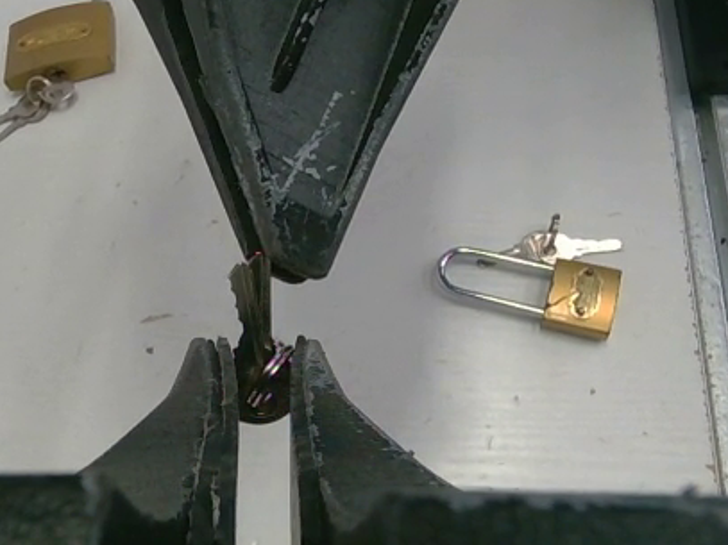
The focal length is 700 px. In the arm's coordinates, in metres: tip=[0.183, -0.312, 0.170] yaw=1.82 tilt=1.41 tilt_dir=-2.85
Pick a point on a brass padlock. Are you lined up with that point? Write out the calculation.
Brass padlock: pixel (580, 306)
Going straight down, the gripper lands at: (269, 358)
Offset right in the picture: about 0.095 m
Offset up in the picture: about 0.072 m
Picture right, in the arm's axes = (cos(yaw), sin(yaw)) = (cos(1.82), sin(1.82)) = (-0.247, 0.969)
Picture up, in the arm's axes = (-sin(yaw), cos(yaw)) = (-0.969, -0.247)
Move = offset right * picture right + offset up * picture up = 0.095 * (-0.247, 0.969) + 0.072 * (-0.969, -0.247) = (-0.093, 0.074) m
Target = tip + move = (0.183, -0.312) + (-0.093, 0.074) = (0.090, -0.238) m
Length of the move = sqrt((-0.093)^2 + 0.074^2) = 0.119 m
Lined up (within 0.02 m)? 0.119 >= 0.02, so no
